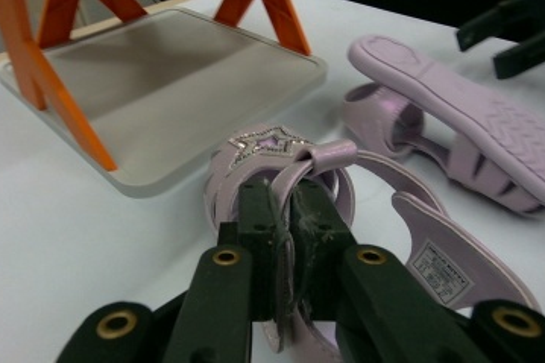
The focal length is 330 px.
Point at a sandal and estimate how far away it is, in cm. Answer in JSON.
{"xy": [507, 158], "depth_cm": 19.4}
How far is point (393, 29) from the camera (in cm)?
43.8
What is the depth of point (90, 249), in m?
0.198
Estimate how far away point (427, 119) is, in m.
0.297
